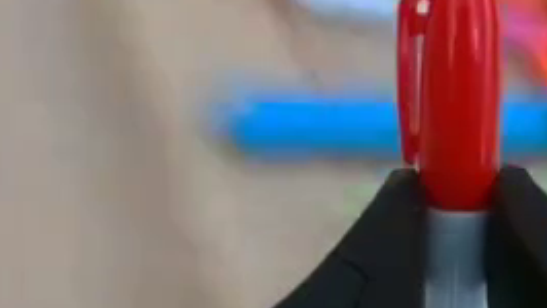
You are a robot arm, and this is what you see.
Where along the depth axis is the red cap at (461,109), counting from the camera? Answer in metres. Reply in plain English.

The camera is separated from the red cap at (461,109) by 0.091m.

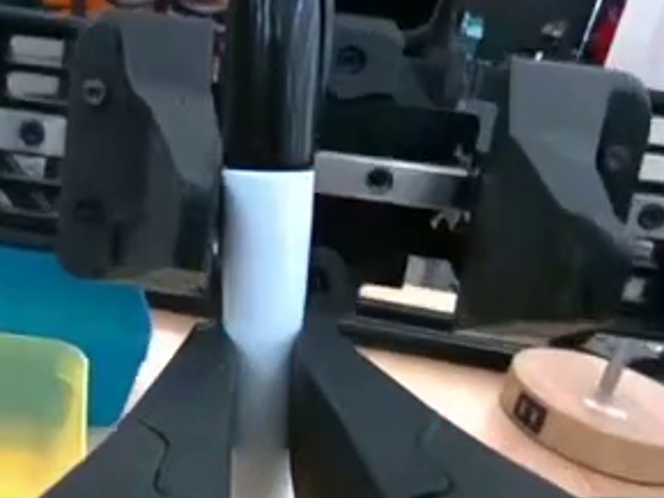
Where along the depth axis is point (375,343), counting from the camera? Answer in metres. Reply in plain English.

The camera is separated from point (375,343) by 0.667m.

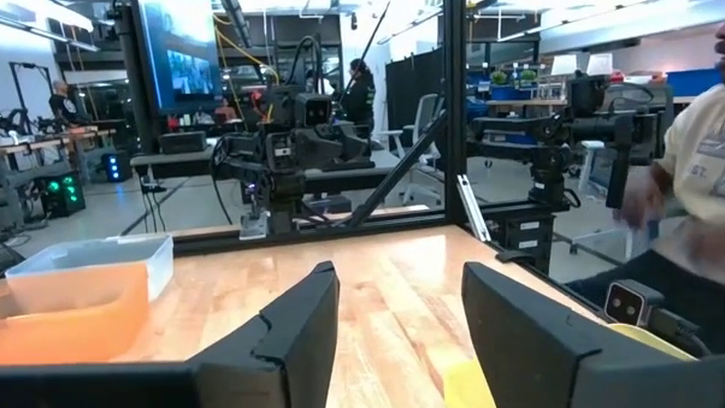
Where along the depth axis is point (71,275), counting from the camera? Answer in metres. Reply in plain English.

The camera is separated from point (71,275) by 0.506m.

